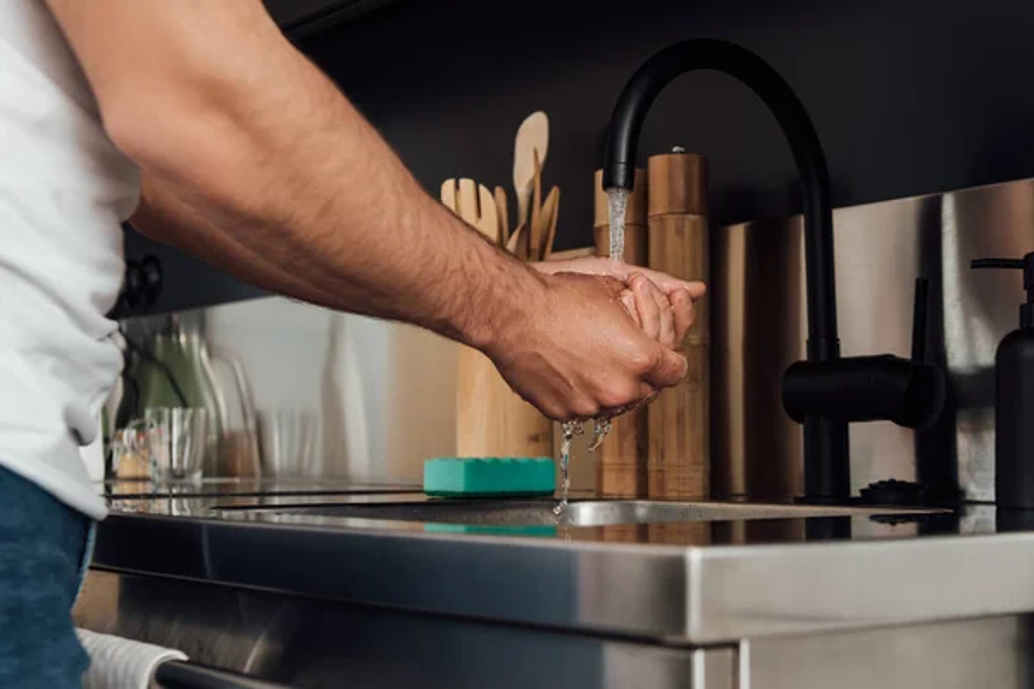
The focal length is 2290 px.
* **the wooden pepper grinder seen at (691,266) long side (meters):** 0.30
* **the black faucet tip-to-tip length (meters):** 0.38
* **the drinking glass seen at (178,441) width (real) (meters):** 0.08
